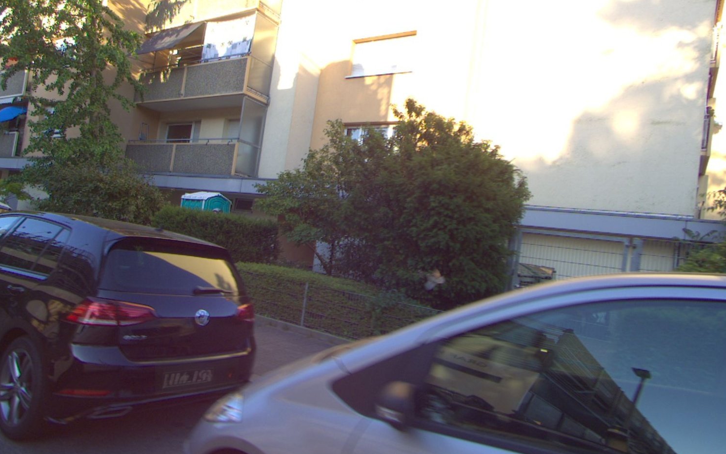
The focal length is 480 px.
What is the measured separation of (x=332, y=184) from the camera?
11.2 m

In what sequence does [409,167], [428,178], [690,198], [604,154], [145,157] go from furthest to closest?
[145,157] > [604,154] > [690,198] > [409,167] > [428,178]

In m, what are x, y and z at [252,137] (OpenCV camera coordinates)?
(-3.85, -2.99, 16.49)

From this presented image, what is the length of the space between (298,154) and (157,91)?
6441mm

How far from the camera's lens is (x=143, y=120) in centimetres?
1916

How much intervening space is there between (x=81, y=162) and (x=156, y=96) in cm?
610

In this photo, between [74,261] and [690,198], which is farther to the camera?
[690,198]

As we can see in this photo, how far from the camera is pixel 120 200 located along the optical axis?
11435 millimetres

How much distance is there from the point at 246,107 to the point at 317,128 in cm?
252

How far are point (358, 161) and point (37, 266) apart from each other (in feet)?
17.8

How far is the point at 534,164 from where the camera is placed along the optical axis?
1362 cm

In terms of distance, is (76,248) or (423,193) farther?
(423,193)

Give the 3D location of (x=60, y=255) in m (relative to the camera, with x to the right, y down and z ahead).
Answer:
(-2.06, 0.18, 3.17)

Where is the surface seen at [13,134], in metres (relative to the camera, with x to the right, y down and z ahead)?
(-15.06, -3.83, 19.91)

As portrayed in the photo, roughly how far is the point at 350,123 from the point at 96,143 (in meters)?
8.15

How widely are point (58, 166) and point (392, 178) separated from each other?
12147 mm

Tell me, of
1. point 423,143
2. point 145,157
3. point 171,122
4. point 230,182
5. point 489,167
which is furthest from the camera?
point 171,122

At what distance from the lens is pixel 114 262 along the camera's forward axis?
10.3 feet

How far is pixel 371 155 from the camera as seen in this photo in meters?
8.25

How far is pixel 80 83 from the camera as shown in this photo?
1467 cm

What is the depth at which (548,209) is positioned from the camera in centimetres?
1331

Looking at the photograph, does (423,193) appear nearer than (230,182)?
Yes

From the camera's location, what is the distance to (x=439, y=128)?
8739 mm
